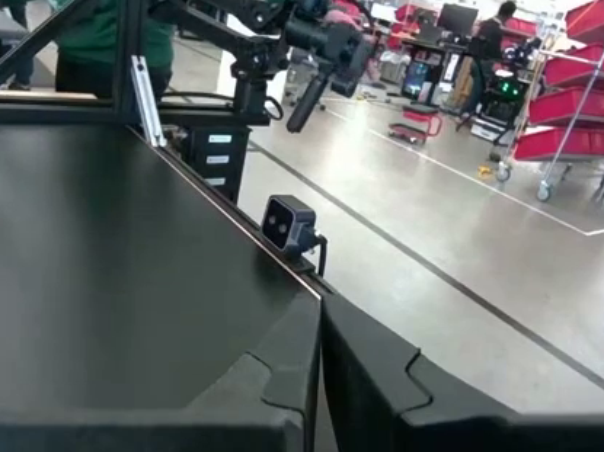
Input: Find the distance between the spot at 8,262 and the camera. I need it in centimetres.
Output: 36.2 cm.
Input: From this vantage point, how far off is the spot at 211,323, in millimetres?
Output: 355 mm.
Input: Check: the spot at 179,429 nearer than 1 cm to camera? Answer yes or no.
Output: No.
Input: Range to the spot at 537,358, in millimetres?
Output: 2004 mm.
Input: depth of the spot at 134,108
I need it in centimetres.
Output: 73.4 cm.
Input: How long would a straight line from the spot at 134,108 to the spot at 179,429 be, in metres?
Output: 0.772 m.
